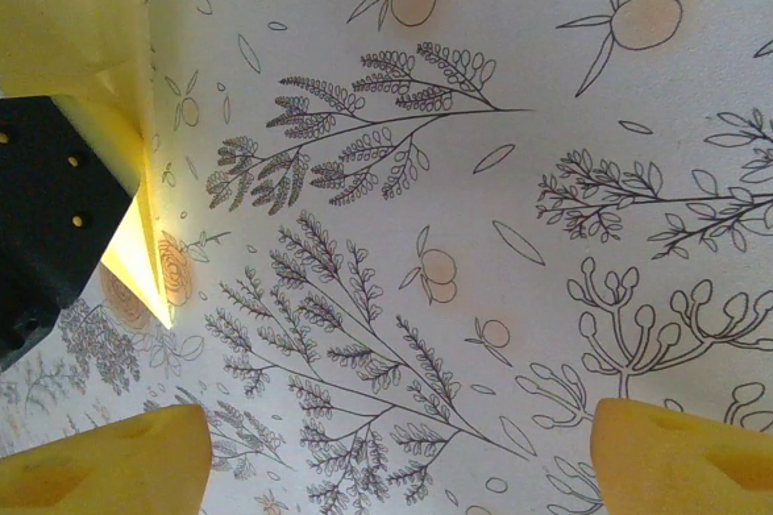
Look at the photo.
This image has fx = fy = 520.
The fingertips will meet the paper seen at 483,162 after a gripper-frame move of eighteen millimetres to the right, thirty-eight millimetres up and thirty-seven millimetres forward.
